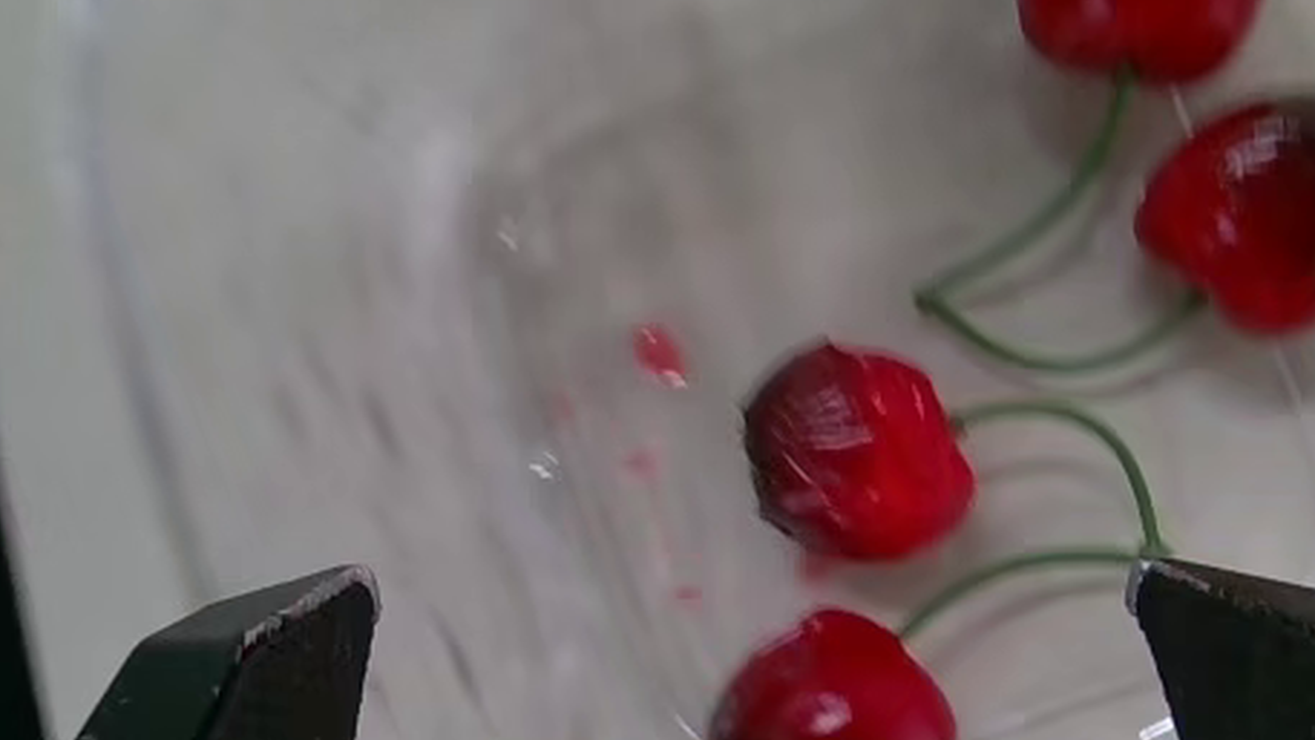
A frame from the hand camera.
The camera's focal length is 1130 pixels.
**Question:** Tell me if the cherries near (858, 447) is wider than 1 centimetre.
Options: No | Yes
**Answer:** Yes

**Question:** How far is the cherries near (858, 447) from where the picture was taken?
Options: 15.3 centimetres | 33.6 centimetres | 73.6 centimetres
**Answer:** 15.3 centimetres

